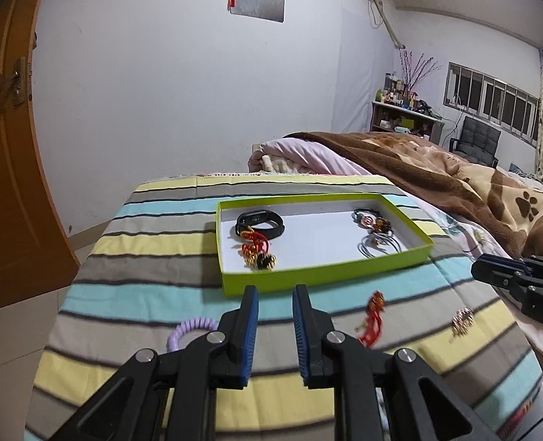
[request] What's the camera depth reading for the point at (385, 97)? I need it in feet. No need to be exact. Format: JSON
[reply] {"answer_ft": 7}
[request] What's the z-distance of the point at (162, 173) from the camera? I need it in feet. No need to be exact. Format: JSON
[reply] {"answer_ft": 4}
[request] Which has more distance from the camera: the point at (241, 164) or the point at (148, 90)? Format: JSON
[reply] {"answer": "point at (241, 164)"}
[request] Who's farther from the camera here, the point at (285, 213) or the point at (213, 137)? Format: JSON
[reply] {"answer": "point at (213, 137)"}
